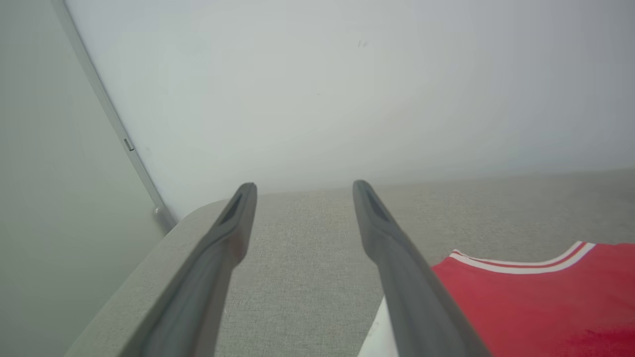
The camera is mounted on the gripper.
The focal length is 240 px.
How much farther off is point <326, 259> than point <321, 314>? 67 mm.
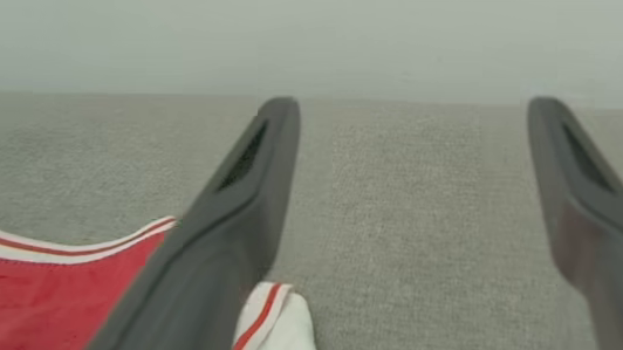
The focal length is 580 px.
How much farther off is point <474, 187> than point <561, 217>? 254 mm.
